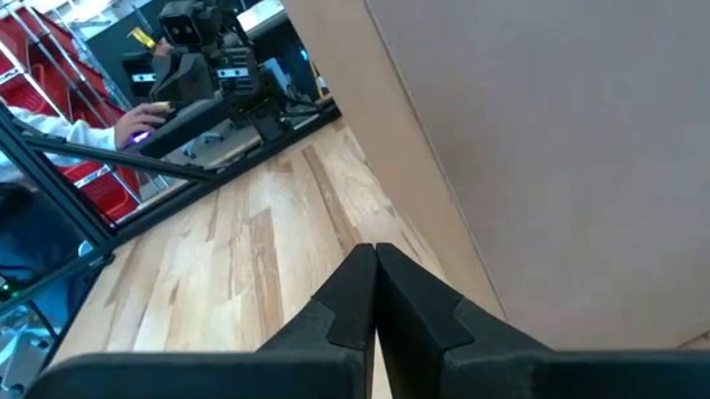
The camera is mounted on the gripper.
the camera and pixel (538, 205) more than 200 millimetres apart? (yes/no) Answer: no
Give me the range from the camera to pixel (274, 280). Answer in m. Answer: 0.420
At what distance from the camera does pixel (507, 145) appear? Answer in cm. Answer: 14.7
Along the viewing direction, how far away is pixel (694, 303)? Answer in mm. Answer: 195
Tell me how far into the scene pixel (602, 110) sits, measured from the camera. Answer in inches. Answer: 5.7
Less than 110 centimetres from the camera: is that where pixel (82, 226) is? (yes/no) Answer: yes
